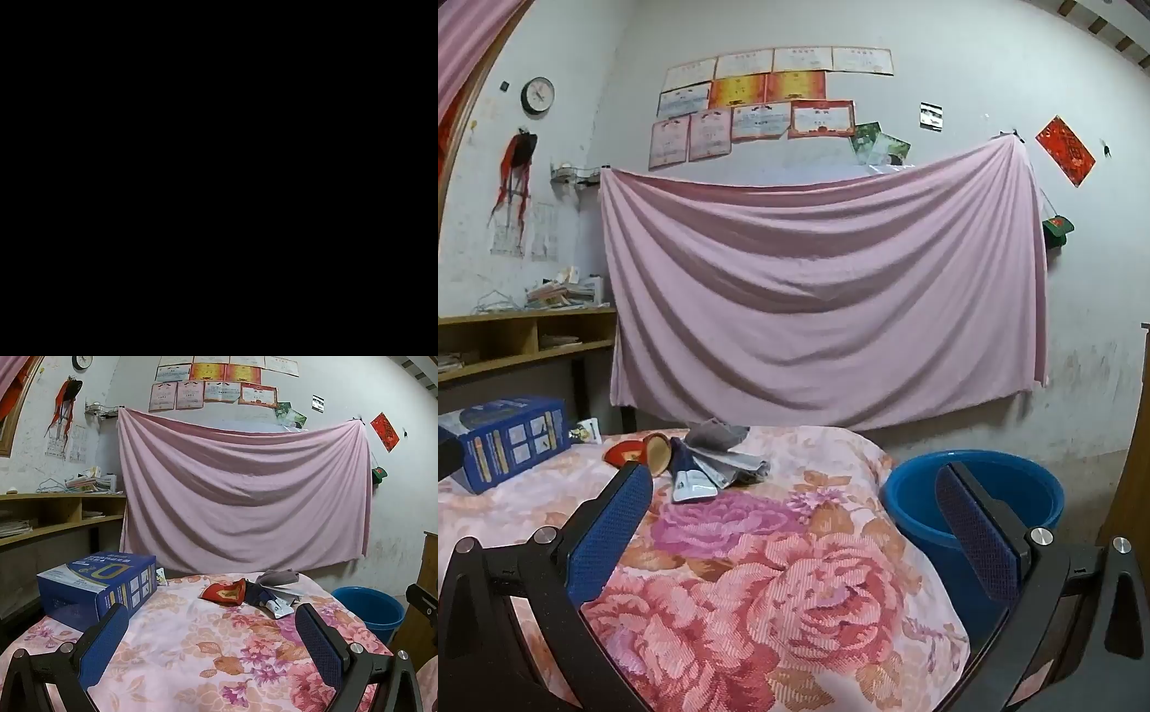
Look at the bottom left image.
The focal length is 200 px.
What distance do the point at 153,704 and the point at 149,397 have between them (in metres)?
1.661

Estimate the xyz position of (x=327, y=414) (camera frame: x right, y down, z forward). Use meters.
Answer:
(0.860, -0.956, 1.182)

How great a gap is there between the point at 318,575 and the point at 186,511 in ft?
3.495

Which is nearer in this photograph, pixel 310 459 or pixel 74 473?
pixel 74 473

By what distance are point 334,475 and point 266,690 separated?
4.720 ft

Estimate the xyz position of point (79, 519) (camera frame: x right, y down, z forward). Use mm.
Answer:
(-626, -77, 733)

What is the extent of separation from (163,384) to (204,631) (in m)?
1.624

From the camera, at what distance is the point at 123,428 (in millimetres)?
1097

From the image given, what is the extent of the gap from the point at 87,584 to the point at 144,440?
1201mm

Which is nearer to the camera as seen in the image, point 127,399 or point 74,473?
point 74,473

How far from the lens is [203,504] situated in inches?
48.54

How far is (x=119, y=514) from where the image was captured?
45.78 inches

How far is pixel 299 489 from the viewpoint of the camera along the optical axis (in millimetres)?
1233

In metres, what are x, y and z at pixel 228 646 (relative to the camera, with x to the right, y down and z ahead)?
(0.014, 0.145, 0.227)

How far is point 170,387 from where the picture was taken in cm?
116.4

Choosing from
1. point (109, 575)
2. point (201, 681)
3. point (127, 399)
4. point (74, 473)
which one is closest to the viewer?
point (201, 681)

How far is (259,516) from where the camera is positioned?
1246 millimetres

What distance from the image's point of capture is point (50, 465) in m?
0.775

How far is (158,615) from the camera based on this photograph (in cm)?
28.6

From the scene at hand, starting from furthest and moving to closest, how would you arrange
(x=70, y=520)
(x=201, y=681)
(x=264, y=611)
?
(x=70, y=520) → (x=264, y=611) → (x=201, y=681)

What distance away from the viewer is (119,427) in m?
1.087

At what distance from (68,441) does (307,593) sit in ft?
4.742

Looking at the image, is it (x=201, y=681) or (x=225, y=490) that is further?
(x=225, y=490)
